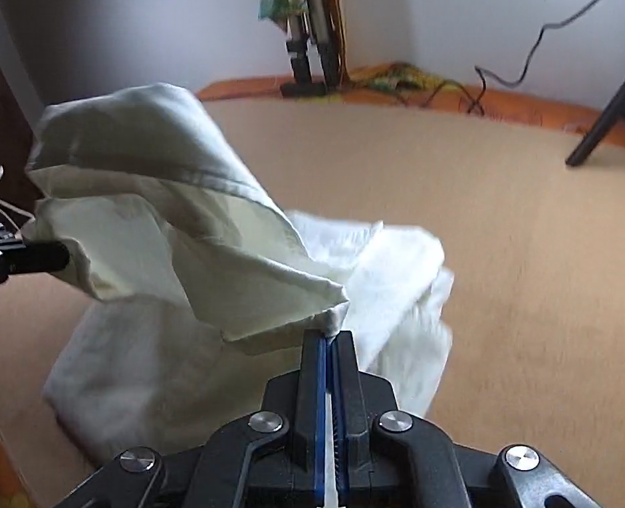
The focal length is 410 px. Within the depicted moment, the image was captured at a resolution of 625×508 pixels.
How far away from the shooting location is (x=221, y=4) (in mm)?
572

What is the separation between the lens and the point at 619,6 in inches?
11.20

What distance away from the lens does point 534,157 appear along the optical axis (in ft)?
1.135

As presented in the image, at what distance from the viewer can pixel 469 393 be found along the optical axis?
221 mm

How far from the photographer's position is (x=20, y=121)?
4.374 feet

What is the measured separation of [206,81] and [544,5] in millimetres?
612

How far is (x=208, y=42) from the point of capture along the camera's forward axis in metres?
0.652

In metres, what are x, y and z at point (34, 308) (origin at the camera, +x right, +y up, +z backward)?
(-0.291, -0.061, -0.357)

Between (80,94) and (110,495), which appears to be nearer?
(110,495)

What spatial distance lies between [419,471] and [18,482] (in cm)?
32.3

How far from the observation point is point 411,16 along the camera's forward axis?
447 mm

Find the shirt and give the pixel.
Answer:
(176,204)

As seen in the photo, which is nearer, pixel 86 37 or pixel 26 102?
pixel 86 37

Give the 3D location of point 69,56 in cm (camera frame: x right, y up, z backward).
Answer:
(-71.3, 56.0, -93.9)

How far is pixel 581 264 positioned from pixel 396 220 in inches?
6.04

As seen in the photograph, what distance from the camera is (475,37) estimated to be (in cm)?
42.2

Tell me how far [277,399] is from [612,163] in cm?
40.0

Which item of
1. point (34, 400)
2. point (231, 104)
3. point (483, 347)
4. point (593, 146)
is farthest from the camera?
point (231, 104)
